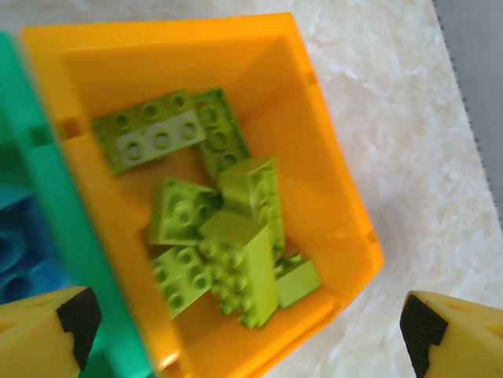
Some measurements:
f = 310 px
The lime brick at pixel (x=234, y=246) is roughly 1.3 in across.
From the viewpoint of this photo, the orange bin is 4.6 in away.
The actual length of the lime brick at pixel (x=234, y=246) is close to 2.5 in.
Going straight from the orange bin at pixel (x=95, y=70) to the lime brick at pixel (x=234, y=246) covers 3.8 in.
